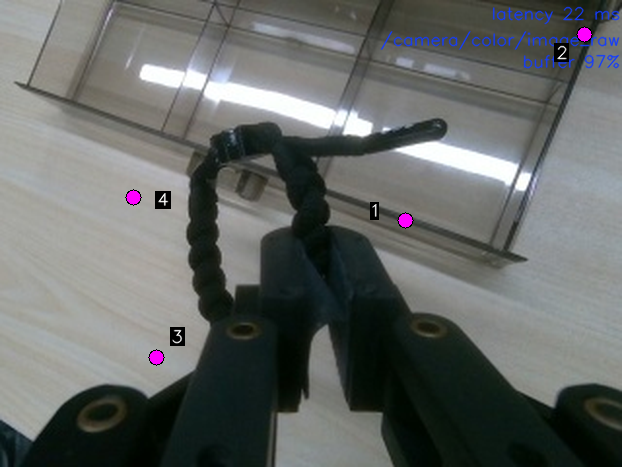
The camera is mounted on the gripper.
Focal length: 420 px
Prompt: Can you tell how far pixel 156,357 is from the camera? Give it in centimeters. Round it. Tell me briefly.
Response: Approximately 19 cm.

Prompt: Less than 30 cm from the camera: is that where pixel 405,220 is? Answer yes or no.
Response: yes

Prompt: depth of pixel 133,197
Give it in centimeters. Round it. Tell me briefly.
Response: Depth: 20 cm.

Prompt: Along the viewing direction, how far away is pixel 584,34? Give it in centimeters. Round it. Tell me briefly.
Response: Looks like 18 cm.

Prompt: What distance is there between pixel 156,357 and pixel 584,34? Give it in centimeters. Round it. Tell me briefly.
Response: 22 cm

